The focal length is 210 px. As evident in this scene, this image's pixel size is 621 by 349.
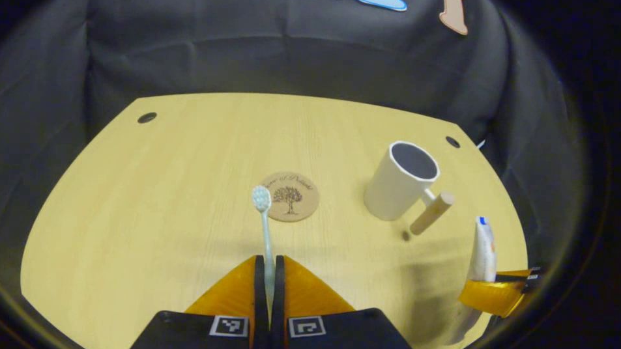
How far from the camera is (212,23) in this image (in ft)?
1.419

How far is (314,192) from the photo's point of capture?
0.327 metres

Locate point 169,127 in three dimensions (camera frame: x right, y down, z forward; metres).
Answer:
(-0.326, -0.130, 0.396)

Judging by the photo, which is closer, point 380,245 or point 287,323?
point 287,323

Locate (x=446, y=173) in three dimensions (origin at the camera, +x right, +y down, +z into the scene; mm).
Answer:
(343, -3, 440)

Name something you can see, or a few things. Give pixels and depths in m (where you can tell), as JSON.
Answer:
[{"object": "round cork coaster", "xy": [292, 196], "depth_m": 0.312}, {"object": "tube", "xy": [481, 257]}, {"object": "pale toothbrush", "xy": [264, 224]}, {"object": "light wooden table", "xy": [165, 209], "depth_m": 0.248}]

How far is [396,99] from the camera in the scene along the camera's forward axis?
64.4 centimetres

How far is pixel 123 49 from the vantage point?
0.402 meters

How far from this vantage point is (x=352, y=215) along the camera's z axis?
31.1 centimetres

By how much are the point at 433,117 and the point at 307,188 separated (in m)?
0.670

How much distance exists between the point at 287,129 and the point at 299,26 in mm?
400

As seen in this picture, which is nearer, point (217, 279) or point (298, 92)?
point (217, 279)

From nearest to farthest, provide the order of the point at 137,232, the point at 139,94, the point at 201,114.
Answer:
1. the point at 137,232
2. the point at 201,114
3. the point at 139,94

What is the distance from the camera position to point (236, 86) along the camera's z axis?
603 millimetres

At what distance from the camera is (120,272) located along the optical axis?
156mm

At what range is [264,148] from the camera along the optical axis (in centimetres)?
39.0

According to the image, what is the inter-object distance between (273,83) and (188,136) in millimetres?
361

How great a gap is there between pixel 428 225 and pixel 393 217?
62mm
